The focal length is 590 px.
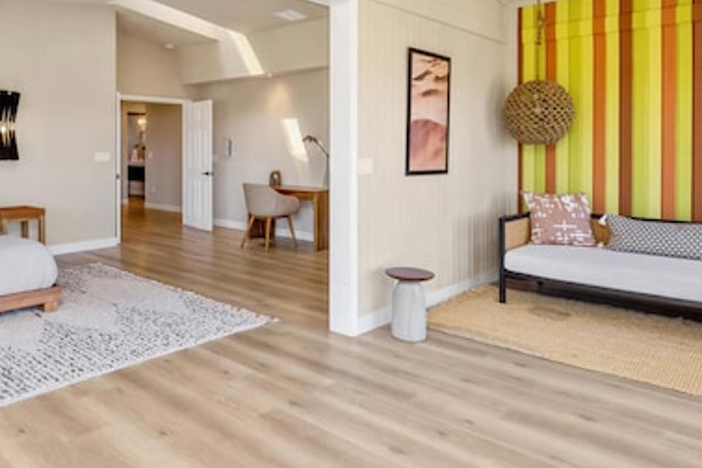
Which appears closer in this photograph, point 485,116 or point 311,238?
point 485,116

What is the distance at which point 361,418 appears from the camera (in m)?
2.89

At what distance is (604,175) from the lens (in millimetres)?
5669

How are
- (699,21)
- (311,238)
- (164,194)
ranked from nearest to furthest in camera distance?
1. (699,21)
2. (311,238)
3. (164,194)

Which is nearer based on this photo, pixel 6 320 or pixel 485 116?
pixel 6 320

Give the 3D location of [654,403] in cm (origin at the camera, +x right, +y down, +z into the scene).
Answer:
(149, 84, 332)

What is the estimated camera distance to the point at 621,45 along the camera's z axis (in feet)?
17.8

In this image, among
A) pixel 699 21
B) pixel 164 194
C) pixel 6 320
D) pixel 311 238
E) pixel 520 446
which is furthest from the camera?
pixel 164 194

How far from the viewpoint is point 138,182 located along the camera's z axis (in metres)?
13.1

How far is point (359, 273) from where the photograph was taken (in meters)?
4.17

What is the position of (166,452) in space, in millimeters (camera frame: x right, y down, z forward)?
(-781, 914, 2437)

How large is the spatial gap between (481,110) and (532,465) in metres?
3.60

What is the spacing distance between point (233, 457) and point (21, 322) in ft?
8.05

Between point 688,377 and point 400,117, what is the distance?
235 centimetres

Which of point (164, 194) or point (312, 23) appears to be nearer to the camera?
point (312, 23)

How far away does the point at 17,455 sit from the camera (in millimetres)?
2308

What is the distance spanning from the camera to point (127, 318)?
4.21 metres

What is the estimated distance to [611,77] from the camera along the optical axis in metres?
5.52

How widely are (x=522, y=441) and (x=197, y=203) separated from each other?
23.0ft

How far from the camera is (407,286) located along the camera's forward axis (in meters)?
4.09

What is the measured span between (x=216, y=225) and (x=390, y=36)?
5624 mm

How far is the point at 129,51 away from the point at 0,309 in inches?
208

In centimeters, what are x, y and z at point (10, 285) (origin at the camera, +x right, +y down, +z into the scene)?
(-247, 38, 396)
